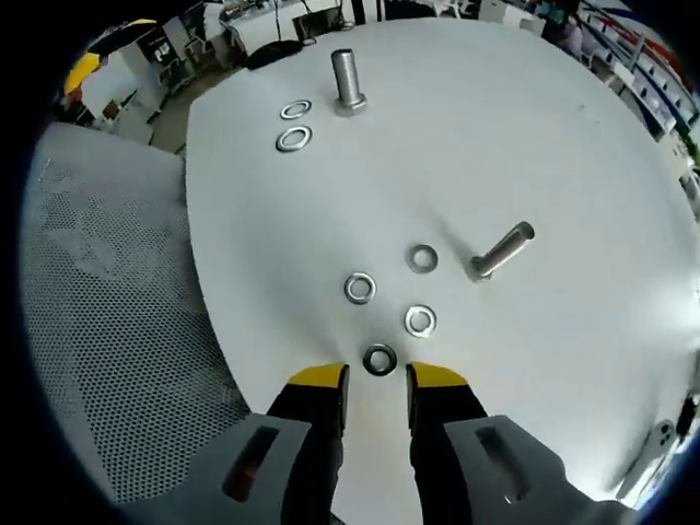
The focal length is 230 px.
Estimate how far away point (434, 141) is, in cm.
16.8
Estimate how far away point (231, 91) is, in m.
0.251
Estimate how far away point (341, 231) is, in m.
0.150
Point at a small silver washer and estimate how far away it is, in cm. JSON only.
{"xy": [417, 311], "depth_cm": 13.0}
